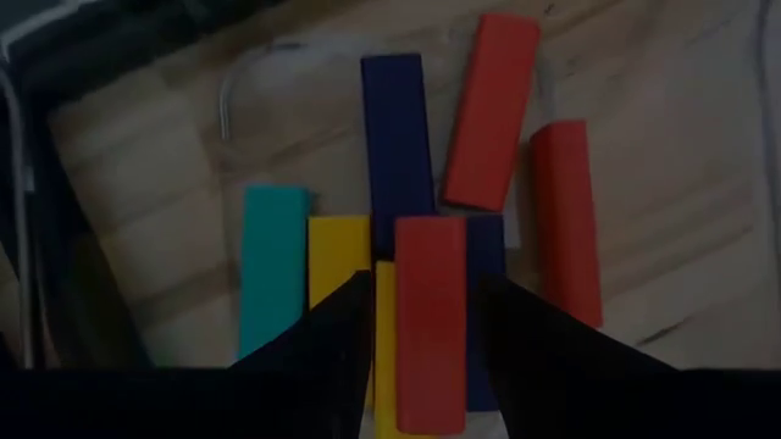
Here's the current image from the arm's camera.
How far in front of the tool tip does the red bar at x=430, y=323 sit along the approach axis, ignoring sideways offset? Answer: Approx. 2 centimeters.
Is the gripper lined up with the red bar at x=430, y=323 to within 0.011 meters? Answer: No.
